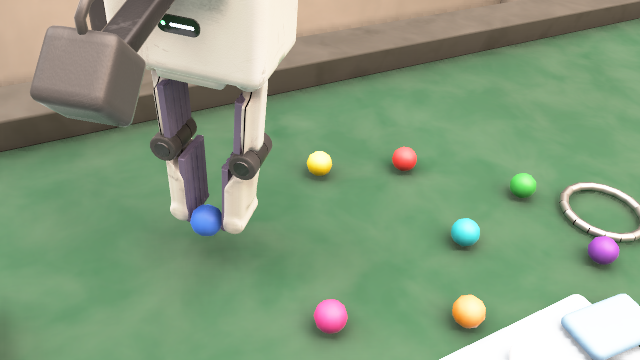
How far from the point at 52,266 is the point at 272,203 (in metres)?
0.138

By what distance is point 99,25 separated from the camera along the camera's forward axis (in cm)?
104.6

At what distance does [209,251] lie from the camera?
1.149ft

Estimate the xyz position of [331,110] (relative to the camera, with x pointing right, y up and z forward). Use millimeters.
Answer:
(10, 58, 487)

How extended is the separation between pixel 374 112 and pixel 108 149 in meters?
0.213

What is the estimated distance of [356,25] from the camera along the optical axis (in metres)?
2.365

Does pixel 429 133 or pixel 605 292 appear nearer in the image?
pixel 605 292

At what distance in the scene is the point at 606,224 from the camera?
1.307ft

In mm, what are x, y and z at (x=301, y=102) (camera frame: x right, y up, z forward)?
(-16, 66, 493)

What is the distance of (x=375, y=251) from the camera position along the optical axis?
361 mm

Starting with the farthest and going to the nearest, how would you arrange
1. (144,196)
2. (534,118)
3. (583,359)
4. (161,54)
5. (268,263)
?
(534,118) > (144,196) > (268,263) > (583,359) > (161,54)

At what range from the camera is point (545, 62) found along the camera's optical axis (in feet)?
1.937

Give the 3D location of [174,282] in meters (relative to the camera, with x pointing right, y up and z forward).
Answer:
(-0.082, -0.058, 0.330)

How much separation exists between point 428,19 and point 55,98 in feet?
1.582

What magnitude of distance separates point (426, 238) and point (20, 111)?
0.958ft

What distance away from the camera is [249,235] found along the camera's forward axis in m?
0.364

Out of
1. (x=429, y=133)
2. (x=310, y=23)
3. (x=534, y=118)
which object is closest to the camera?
(x=429, y=133)

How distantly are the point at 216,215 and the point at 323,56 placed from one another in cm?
23.7

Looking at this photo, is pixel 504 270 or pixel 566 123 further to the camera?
pixel 566 123

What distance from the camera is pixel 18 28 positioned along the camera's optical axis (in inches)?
68.64

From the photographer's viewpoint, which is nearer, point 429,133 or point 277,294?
point 277,294

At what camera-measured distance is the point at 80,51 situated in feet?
0.554

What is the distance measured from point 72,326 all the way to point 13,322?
3.0cm
